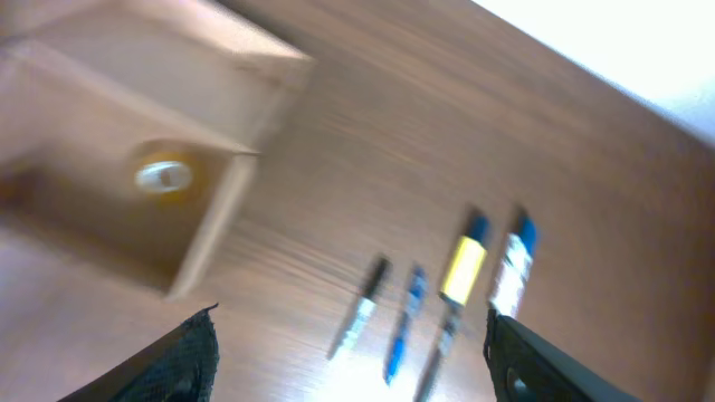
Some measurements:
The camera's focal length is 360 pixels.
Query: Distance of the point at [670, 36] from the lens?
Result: I'd say 43.6 cm.
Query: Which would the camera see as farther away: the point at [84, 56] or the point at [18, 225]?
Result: The point at [18, 225], it's more distant.
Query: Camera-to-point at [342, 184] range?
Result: 43.5 cm.
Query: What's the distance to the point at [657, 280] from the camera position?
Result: Roughly 54.8 cm.
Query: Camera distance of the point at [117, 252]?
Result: That's 37.3 cm.
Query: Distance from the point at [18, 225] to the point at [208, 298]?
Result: 19.5 cm
